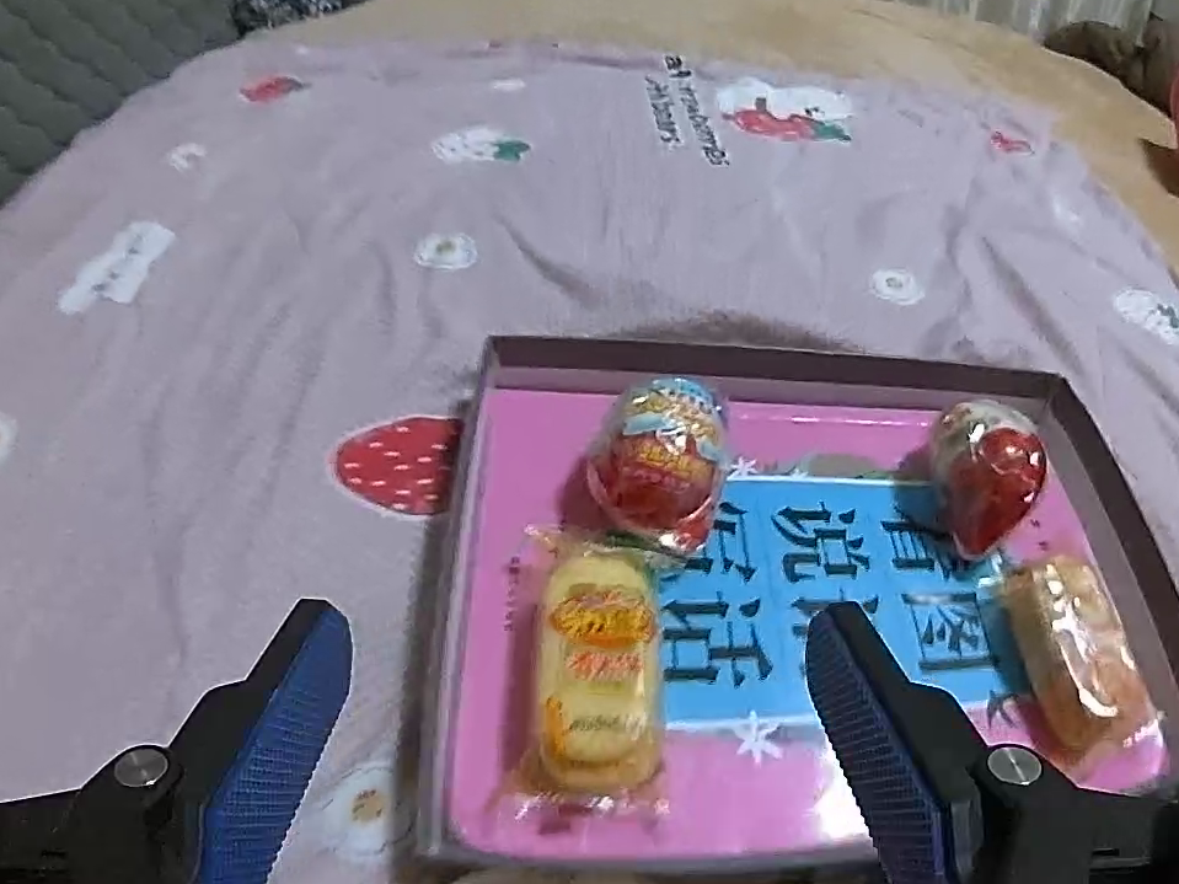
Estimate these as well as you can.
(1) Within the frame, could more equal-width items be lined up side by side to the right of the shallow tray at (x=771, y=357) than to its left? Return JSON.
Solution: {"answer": "no"}
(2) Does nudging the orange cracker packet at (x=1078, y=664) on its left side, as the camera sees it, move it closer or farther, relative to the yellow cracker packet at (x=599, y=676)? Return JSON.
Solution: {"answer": "farther"}
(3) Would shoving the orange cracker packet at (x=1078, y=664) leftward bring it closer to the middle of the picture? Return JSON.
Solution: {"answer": "yes"}
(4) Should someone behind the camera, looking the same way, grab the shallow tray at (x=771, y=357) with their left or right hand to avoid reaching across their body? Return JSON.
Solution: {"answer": "right"}
